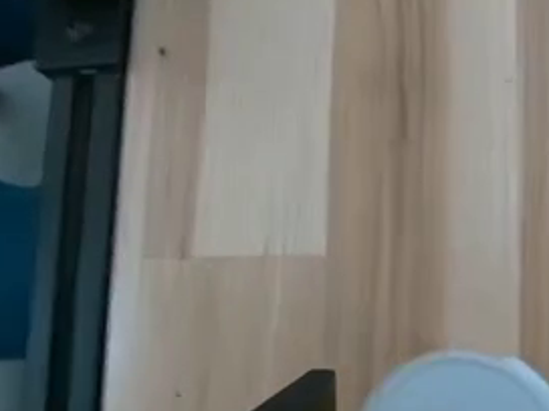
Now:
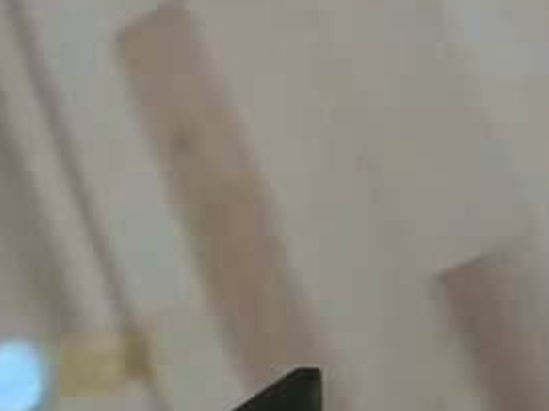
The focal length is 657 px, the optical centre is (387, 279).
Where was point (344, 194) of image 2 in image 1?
out of view
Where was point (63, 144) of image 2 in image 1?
[538, 240]
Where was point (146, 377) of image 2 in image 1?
out of view
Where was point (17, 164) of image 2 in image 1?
[422, 233]
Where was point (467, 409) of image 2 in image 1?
out of view
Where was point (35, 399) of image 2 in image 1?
out of view
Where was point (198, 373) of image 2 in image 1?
out of view
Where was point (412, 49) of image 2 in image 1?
out of view
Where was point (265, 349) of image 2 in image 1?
out of view
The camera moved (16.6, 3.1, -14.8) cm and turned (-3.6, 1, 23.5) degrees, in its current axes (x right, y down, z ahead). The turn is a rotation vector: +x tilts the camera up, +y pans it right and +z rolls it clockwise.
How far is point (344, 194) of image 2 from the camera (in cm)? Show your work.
In image 1: out of view, so can't triangulate
Depth by eye ≈ 26.4 cm
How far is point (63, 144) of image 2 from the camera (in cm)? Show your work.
In image 1: (538, 240)
Lens distortion: small
Without the rotation = (538, 240) rotated by (3.6, -1, -23.5) degrees = (491, 145)
Disparity in x = 491 − 63 = 428 px
Pixels from centre = 491 − 387 = 104 px
Depth = (focal length × move right − pixels from centre × move ahead) ÷ disparity = (657 × 16.6 − 104 × (-14.8)) ÷ 428 = (10906.2 − (-1539.2)) ÷ 428 = 12445.4 ÷ 428 = 29.1 cm
